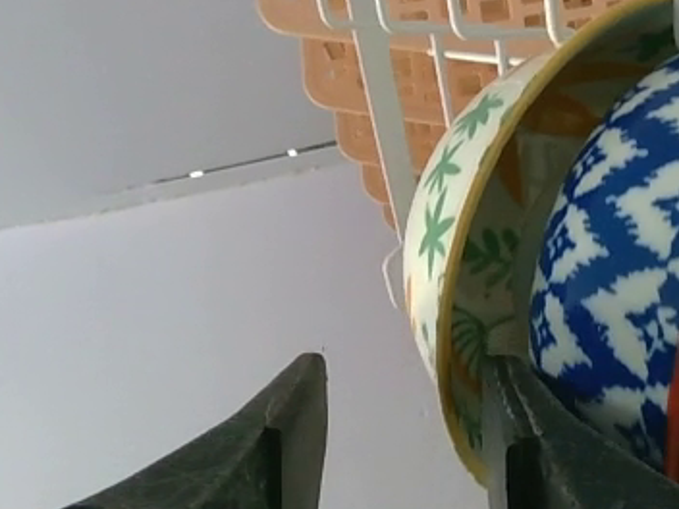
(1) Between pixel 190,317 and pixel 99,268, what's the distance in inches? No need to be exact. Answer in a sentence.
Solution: The actual distance between pixel 190,317 and pixel 99,268 is close to 5in.
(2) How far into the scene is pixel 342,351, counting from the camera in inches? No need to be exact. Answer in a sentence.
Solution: Looking through the camera, pixel 342,351 is about 27in away.
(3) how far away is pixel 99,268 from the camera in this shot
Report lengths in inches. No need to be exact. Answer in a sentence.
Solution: Pixel 99,268 lies at roughly 31in from the camera.
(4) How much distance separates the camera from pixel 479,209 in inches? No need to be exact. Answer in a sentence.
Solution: Pixel 479,209 has a depth from the camera of 6in.
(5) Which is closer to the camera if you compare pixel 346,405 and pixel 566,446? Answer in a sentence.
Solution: For pixel 346,405 versus pixel 566,446, closer to the camera is pixel 566,446.
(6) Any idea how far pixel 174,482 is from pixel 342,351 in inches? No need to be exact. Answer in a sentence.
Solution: A string stretched from pixel 174,482 to pixel 342,351 would measure 24in.
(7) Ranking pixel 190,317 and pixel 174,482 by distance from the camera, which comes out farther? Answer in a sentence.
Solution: From the camera's viewpoint, the farther of pixel 190,317 and pixel 174,482 is pixel 190,317.
